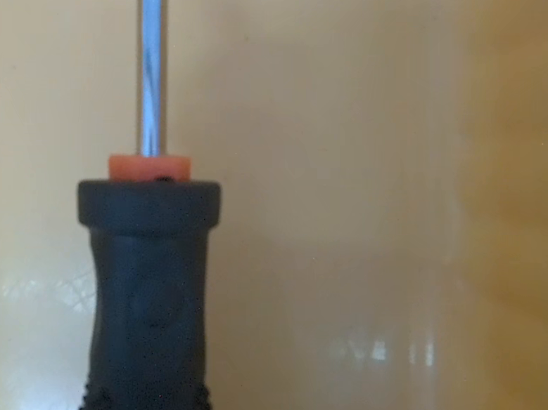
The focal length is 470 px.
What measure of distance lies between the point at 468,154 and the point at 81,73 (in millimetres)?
93

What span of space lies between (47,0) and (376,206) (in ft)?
0.307

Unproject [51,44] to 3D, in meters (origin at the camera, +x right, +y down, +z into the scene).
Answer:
(-0.056, -0.038, 0.108)

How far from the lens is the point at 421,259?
12.7 cm

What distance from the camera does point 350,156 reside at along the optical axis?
118 millimetres

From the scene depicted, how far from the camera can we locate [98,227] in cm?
7.8

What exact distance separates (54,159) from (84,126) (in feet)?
0.037

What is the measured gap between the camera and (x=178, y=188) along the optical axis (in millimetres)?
79

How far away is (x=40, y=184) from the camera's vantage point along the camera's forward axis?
113mm

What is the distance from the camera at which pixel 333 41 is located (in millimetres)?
115

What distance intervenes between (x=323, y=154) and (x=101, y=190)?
58mm

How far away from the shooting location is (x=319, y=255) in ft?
0.404

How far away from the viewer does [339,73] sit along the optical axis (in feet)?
0.379

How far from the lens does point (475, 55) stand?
117 millimetres

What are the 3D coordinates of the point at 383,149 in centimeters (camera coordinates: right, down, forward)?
(2.3, -1.2, 11.9)

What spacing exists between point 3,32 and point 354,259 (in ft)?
0.338

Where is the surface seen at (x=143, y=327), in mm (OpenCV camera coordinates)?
(-22, 19, 78)
